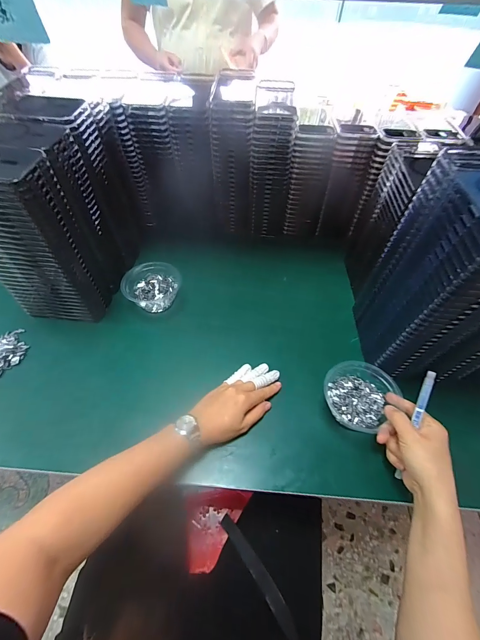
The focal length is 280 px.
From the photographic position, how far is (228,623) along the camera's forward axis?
612mm

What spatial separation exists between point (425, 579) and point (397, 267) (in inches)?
15.10

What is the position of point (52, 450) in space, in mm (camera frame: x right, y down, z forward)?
(-274, 192, 416)

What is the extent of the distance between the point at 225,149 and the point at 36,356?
0.55 m

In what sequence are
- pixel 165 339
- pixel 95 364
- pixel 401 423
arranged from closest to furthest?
pixel 401 423
pixel 95 364
pixel 165 339

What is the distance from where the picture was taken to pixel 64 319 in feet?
1.77

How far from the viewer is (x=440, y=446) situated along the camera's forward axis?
35.5 centimetres

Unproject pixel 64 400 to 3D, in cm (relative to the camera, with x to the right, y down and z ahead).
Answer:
(-28.8, 13.2, 46.5)

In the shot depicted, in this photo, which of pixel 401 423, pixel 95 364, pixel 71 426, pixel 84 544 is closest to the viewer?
pixel 84 544

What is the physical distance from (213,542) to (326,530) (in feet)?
1.98

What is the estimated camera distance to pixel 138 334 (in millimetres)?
536

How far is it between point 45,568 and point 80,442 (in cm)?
20.3

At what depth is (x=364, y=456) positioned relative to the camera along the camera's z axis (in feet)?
1.44

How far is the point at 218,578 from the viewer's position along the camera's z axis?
0.66m

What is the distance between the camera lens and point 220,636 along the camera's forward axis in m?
0.60

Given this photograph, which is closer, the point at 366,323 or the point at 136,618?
the point at 366,323

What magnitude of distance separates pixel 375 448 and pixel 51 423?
0.50m

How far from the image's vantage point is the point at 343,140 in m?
0.59

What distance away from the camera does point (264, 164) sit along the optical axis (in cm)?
60.9

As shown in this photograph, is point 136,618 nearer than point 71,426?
No

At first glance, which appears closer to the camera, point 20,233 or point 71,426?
point 20,233

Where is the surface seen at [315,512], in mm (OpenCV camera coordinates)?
(155, 393, 579)

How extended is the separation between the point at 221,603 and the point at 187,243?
850 millimetres
